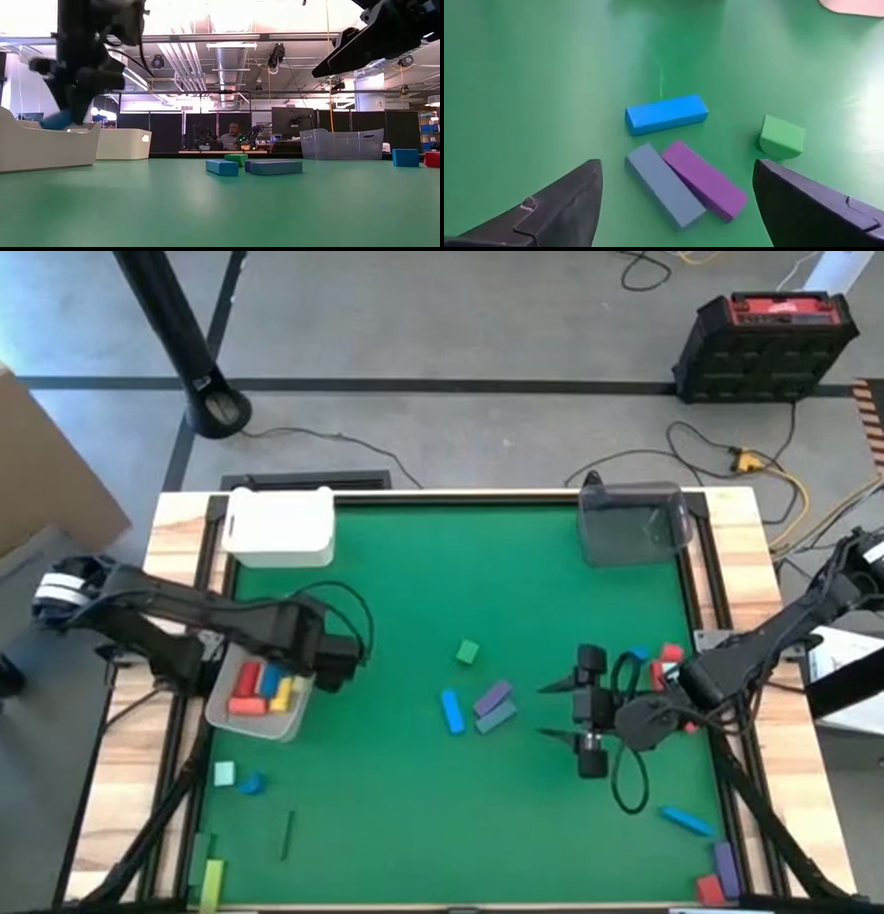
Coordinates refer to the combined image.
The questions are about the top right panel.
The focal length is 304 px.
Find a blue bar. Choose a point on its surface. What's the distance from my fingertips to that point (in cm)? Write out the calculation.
Where the fingertips would meet: pixel (687, 175), depth ≈ 10.9 cm
Blue bar: pixel (666, 113), depth ≈ 28.0 cm
Forward = object depth − fingertip depth = 28.0 − 10.9 = 17.1 cm
Right of the fingertips ≈ -0.2 cm
Down from the fingertips ≈ -2.9 cm
Straight-line distance = √(forward² + right² + down²) = √(17.1² + (-0.2)² + (-2.9)²) = 17.3 cm
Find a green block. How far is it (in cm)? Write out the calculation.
Pixel: (781, 134)
Opposite edges: (760, 133), (803, 147)
Span in pixels = √((803 − 760)² + (147 − 133)²) = 45 px
Real span ≈ 4.0 cm
Depth = focal length × real span ÷ span in pixels = 304 × 4.0 ÷ 45 = 27.0 cm
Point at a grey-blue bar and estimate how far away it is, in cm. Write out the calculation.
Pixel: (664, 184)
Opposite edges: (633, 149), (694, 220)
Span in pixels = √((694 − 633)² + (220 − 149)²) = 94 px
Real span ≈ 7.4 cm
Depth = focal length × real span ÷ span in pixels = 304 × 7.4 ÷ 94 = 23.9 cm
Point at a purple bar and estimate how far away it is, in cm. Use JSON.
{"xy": [705, 179], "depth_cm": 24.1}
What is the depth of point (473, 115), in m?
0.27
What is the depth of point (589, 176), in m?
0.09
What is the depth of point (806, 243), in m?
0.08
